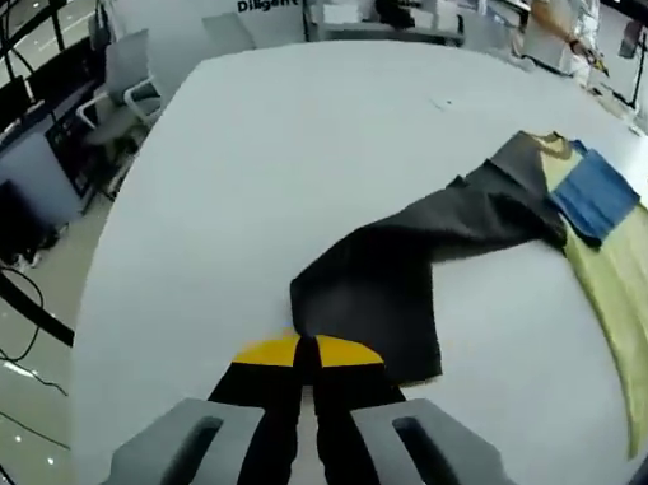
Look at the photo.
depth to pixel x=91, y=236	1190 millimeters
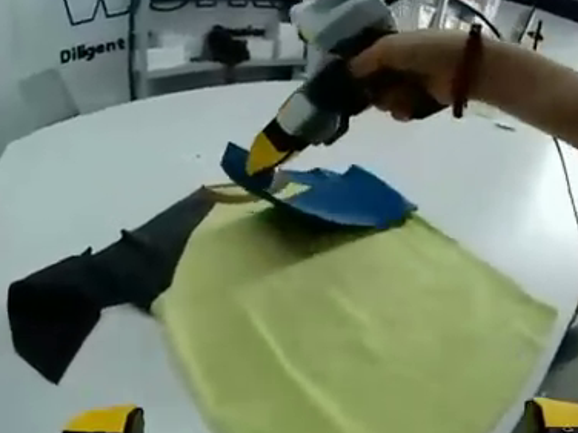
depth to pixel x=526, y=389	209 millimeters
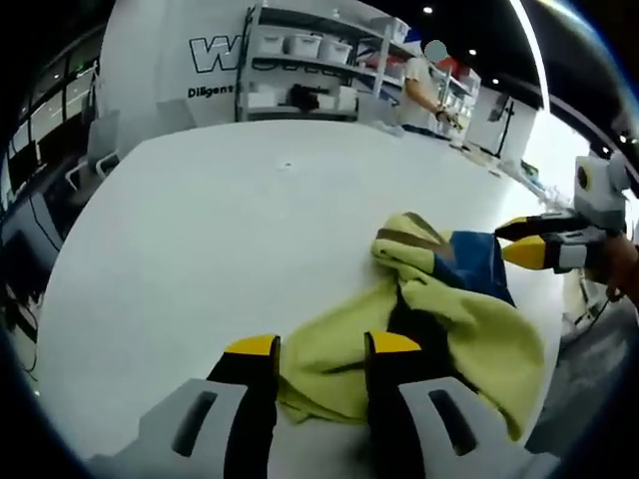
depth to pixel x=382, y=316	156 millimeters
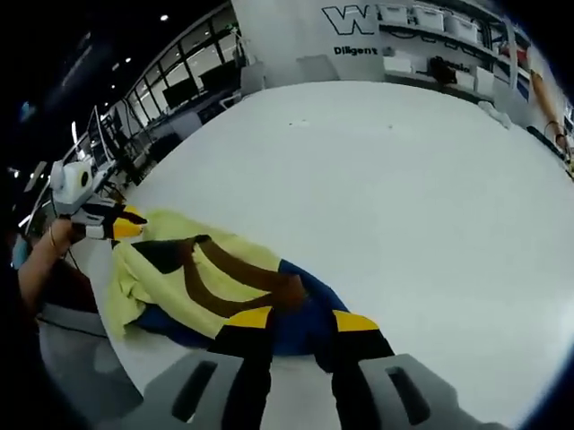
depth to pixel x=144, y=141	3010 millimeters
